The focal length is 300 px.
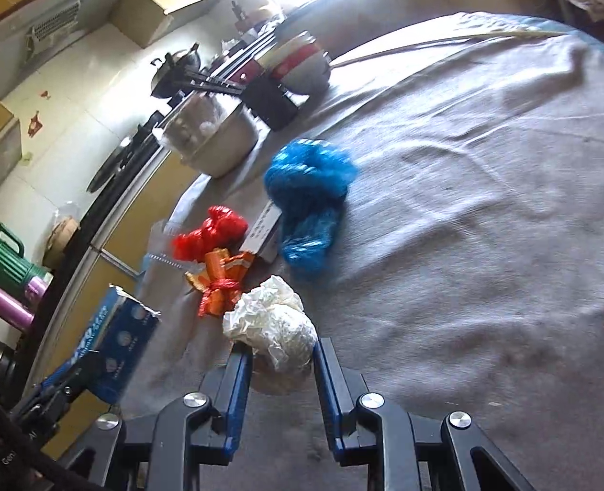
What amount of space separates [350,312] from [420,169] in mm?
131

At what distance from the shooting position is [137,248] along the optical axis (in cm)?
65.8

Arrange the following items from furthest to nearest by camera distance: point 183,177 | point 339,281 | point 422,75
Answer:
point 183,177, point 422,75, point 339,281

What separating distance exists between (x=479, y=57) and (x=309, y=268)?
1.126 feet

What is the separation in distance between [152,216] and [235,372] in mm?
727

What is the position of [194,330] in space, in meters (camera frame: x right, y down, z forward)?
(-0.117, 0.092, 0.295)

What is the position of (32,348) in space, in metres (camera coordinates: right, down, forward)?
(-0.589, 0.214, 0.411)

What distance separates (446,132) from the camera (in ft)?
0.750

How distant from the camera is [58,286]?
1.610 ft

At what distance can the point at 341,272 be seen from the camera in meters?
0.213

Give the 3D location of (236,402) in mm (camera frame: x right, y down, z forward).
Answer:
(-19, 46, 76)

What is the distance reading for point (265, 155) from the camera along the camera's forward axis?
0.479 meters

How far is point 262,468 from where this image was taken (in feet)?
0.482

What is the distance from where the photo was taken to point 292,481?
0.131m

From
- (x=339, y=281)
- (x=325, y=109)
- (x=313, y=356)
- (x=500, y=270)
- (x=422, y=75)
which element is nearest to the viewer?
(x=313, y=356)

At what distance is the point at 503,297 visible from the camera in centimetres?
12.7

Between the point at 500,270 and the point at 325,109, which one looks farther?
the point at 325,109

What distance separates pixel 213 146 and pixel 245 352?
1.569ft

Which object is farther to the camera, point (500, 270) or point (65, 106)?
point (65, 106)

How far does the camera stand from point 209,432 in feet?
0.209

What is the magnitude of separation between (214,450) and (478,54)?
1.440ft

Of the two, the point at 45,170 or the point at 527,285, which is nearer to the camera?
the point at 527,285

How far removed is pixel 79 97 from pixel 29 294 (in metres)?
1.074
